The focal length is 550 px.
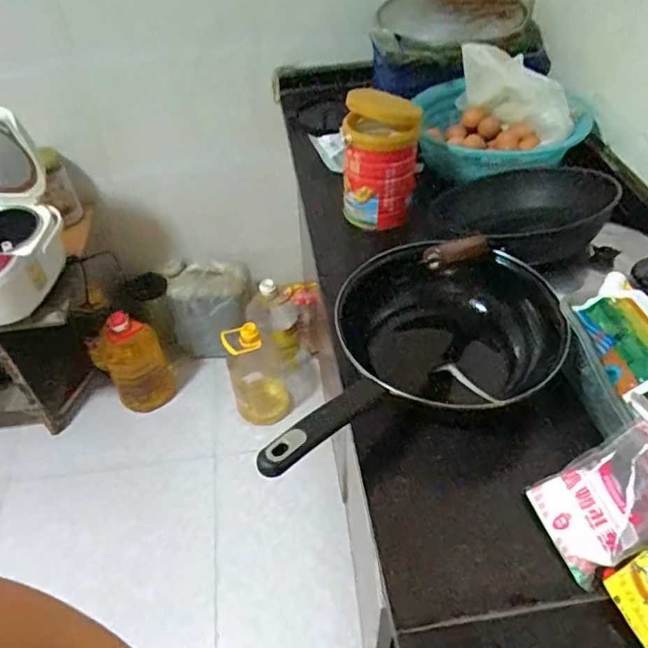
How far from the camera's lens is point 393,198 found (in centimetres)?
99.9

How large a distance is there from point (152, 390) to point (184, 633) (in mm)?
700

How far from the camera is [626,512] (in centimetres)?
56.9

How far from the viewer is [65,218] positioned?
1.619 metres

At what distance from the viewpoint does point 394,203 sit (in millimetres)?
1013

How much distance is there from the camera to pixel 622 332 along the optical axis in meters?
0.669

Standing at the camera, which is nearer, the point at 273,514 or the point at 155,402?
the point at 273,514

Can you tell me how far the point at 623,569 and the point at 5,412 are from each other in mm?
1673

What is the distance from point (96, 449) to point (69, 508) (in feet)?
0.605

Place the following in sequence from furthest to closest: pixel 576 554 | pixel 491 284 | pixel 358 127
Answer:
pixel 358 127
pixel 491 284
pixel 576 554

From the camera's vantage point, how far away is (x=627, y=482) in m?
0.586

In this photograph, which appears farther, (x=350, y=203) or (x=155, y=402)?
(x=155, y=402)

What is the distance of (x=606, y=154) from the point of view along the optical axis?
104.3 cm

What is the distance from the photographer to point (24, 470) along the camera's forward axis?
5.367 feet

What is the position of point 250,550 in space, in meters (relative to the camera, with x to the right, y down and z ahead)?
(-0.196, 0.603, 1.441)

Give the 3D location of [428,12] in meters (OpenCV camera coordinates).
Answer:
(0.209, -0.624, 1.153)

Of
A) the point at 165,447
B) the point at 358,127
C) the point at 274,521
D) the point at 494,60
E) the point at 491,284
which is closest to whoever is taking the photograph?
the point at 491,284

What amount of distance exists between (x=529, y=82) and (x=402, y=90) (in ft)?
0.996

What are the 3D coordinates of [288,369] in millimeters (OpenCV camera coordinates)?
(-118, 150, 1810)

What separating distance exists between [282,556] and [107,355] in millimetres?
780

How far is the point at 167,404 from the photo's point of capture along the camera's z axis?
171.7 centimetres

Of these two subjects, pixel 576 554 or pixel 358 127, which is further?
pixel 358 127

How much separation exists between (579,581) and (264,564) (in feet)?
3.288
